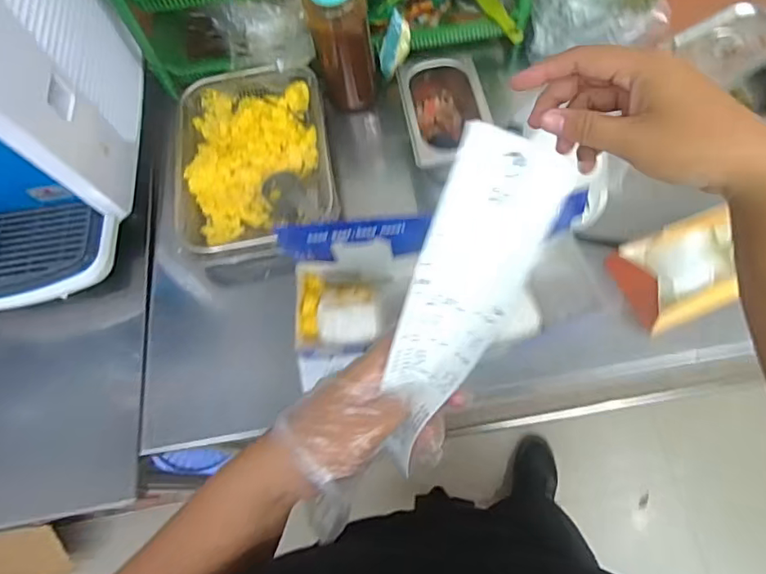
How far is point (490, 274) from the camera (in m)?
0.344
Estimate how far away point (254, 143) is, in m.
0.750
